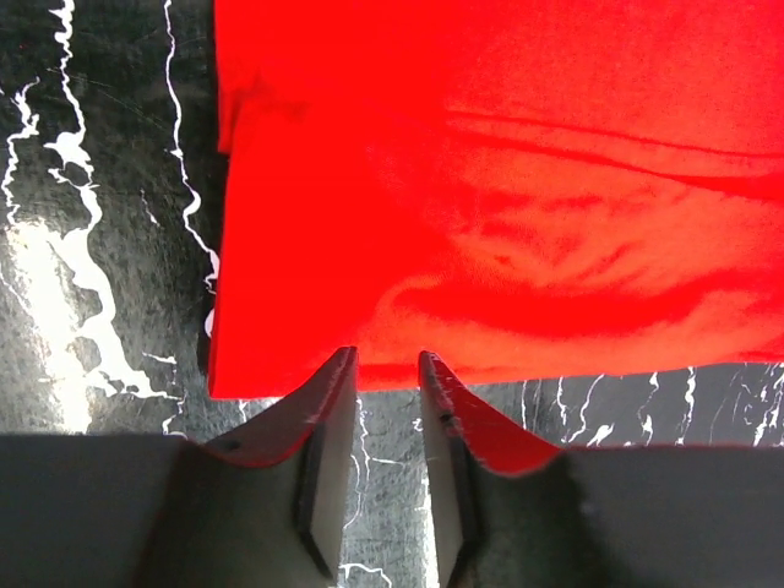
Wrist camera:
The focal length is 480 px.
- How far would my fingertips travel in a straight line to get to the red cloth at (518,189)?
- 10.0cm.
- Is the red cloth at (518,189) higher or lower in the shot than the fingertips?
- Higher.
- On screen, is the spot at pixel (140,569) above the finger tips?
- No.
